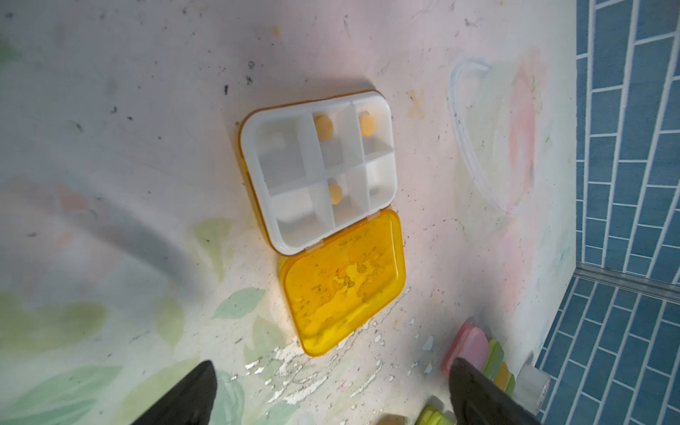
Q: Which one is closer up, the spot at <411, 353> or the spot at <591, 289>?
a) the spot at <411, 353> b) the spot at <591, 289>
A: a) the spot at <411, 353>
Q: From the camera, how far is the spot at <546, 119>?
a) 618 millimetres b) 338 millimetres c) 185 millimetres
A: b) 338 millimetres
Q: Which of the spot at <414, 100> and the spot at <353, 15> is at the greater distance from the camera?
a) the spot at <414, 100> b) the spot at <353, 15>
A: a) the spot at <414, 100>
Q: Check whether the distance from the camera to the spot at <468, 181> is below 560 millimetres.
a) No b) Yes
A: b) Yes
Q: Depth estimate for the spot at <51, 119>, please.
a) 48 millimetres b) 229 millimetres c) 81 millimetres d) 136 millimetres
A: c) 81 millimetres
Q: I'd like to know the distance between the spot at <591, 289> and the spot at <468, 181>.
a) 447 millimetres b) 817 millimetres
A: b) 817 millimetres
